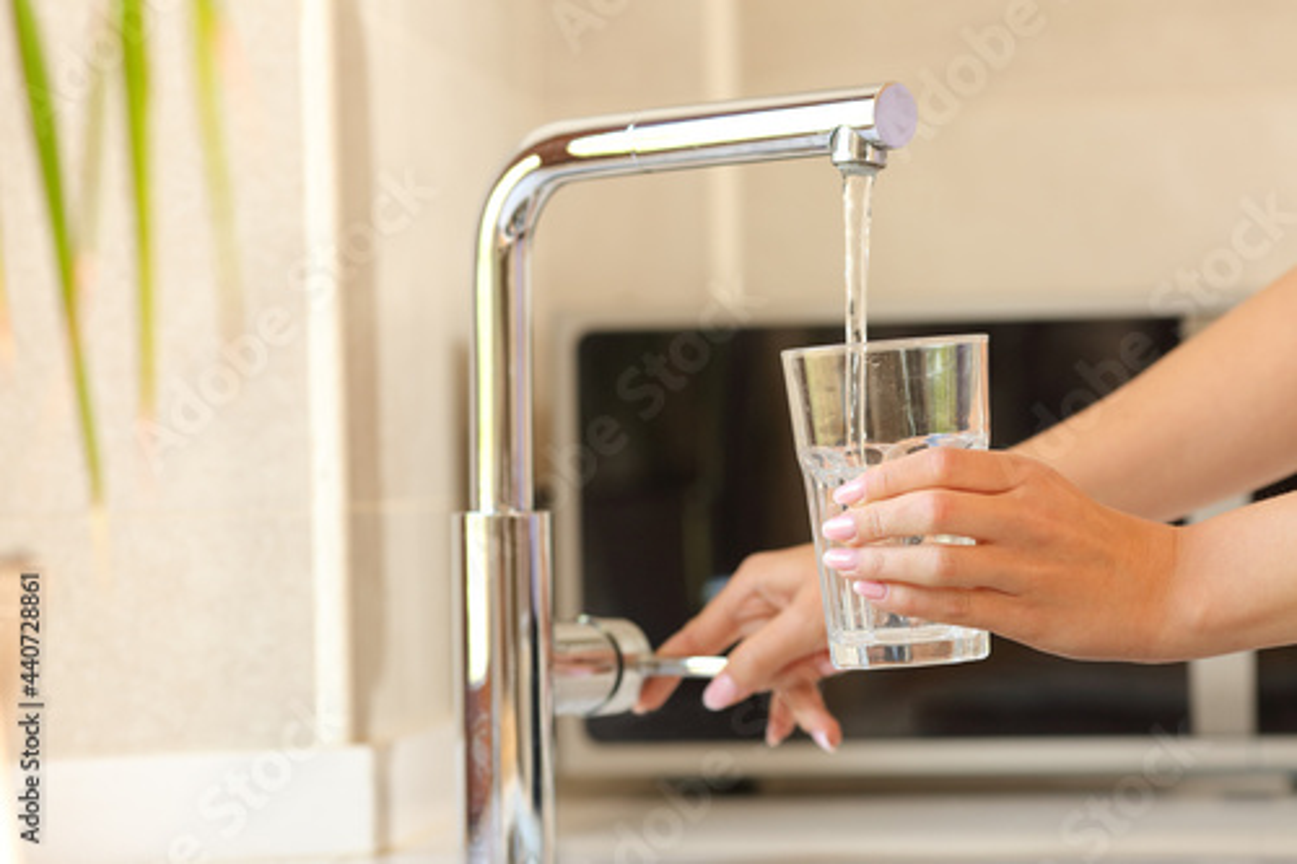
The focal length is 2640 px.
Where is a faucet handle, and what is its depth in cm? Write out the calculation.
Location: (613, 665)
Endpoints: (553, 668), (725, 662)
Size in the image = √((725 − 553)² + (668 − 662)²) = 172 px
True size ≈ 7.5 cm
Depth = focal length × true size / size in the image = 2640 × 7.5 / 172 = 115.1 cm
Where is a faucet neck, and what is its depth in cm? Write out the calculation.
Location: (616, 156)
Endpoints: (475, 359), (896, 84)
Size in the image = √((896 − 475)² + (359 − 84)²) = 503 px
True size ≈ 20.8 cm
Depth = focal length × true size / size in the image = 2640 × 20.8 / 503 = 109.2 cm
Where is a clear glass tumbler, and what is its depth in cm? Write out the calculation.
Location: (865, 437)
Endpoints: (883, 668), (888, 341)
Size in the image = √((888 − 883)² + (668 − 341)²) = 327 px
True size ≈ 12.1 cm
Depth = focal length × true size / size in the image = 2640 × 12.1 / 327 = 97.7 cm
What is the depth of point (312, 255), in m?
1.483
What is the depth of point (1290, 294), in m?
1.177
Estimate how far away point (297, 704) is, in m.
1.473
